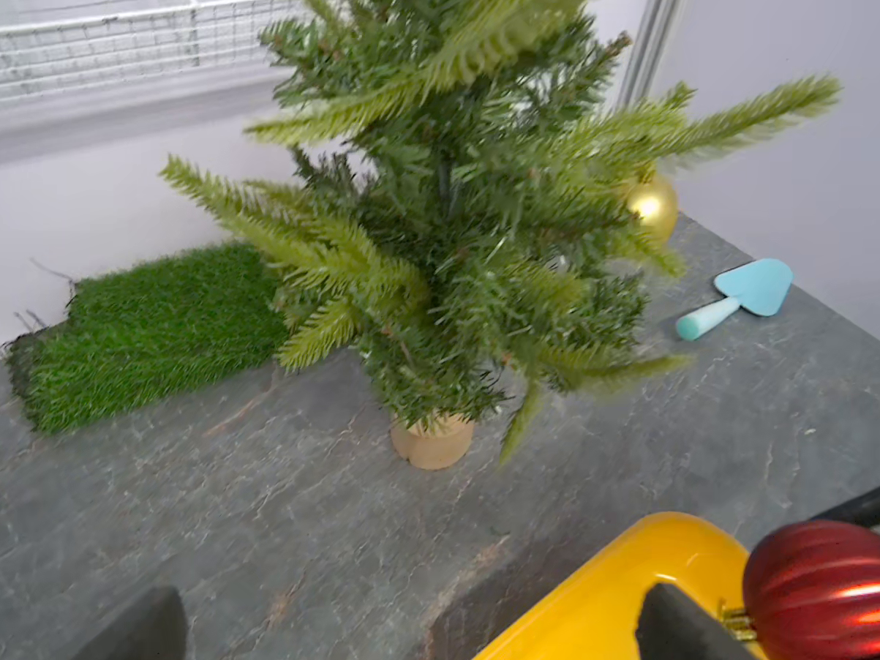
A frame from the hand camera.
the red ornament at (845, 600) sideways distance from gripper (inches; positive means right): 5.0
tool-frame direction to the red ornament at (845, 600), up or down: down
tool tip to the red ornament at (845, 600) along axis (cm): 3.1
